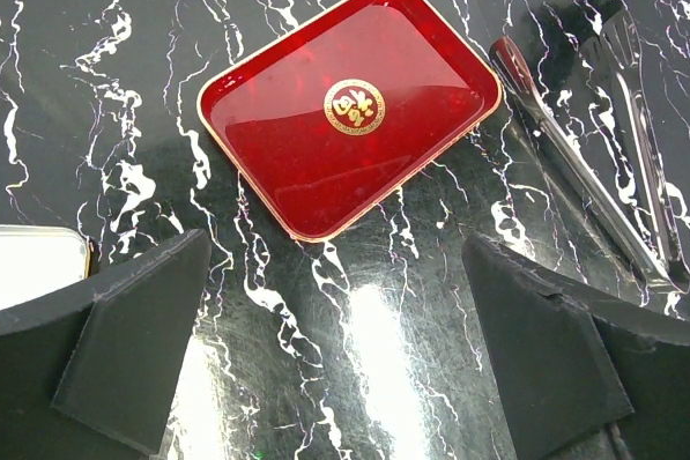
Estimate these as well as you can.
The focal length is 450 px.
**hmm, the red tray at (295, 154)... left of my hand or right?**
left

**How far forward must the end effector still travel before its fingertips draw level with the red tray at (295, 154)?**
roughly 7.5 in

